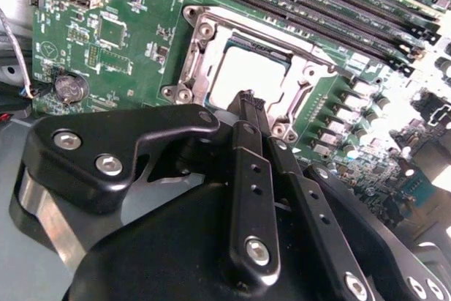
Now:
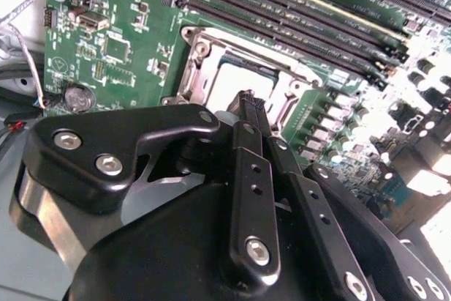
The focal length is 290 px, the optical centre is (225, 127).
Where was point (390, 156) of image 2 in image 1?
[411, 151]
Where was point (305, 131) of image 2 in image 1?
[319, 123]
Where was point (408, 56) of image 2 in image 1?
[439, 36]
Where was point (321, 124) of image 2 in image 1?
[337, 115]
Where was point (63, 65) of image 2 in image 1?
[53, 51]
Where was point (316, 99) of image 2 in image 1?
[332, 88]
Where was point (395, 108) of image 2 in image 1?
[418, 97]
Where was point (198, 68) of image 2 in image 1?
[202, 53]
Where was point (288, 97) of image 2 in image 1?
[301, 85]
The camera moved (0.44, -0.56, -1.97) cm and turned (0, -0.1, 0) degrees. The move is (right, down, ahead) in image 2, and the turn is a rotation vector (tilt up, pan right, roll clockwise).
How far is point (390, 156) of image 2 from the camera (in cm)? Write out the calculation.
Match in image 1: (411, 151)
Lens distortion: small
Without the rotation = (411, 151) rotated by (0, 0.1, 0) degrees = (412, 151)
Parallax in x = 412 − 390 = 22 px
Pixels from centre = 412 − 225 = 187 px
Depth = (focal length × move right − pixels from centre × move ahead) ÷ parallax = (290 × 0.44 − 187 × (-1.97)) ÷ 22 = (127.6 − (-368.39)) ÷ 22 = 495.99 ÷ 22 = 22.5 cm
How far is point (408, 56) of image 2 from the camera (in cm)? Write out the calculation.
Match in image 1: (439, 36)
Lens distortion: small
Without the rotation = (439, 36) rotated by (0, 0.1, 0) degrees = (440, 36)
Parallax in x = 440 − 408 = 32 px
Pixels from centre = 440 − 225 = 215 px
Depth = (focal length × move right − pixels from centre × move ahead) ÷ parallax = (290 × 0.44 − 215 × (-1.97)) ÷ 32 = (127.6 − (-423.55)) ÷ 32 = 551.15 ÷ 32 = 17.2 cm
